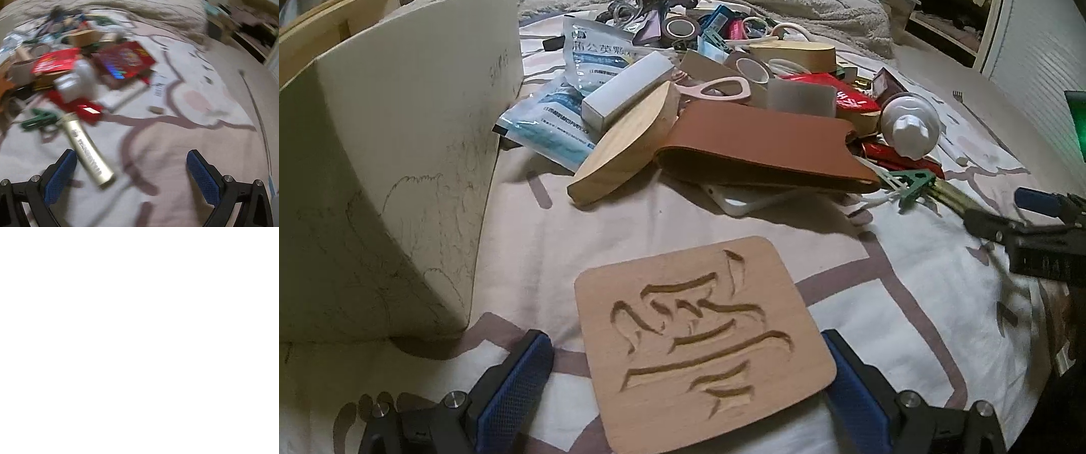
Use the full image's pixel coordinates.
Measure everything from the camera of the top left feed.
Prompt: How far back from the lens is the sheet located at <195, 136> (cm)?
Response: About 13.8 centimetres from the camera.

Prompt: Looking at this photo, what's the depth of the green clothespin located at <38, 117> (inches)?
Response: 4.2 inches.

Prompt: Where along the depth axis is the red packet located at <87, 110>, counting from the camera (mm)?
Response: Roughly 132 millimetres from the viewpoint.

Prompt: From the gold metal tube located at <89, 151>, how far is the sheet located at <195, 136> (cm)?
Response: 11.2 centimetres

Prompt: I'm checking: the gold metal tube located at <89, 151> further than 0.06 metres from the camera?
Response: yes

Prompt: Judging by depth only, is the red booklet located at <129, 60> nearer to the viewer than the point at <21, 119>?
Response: no

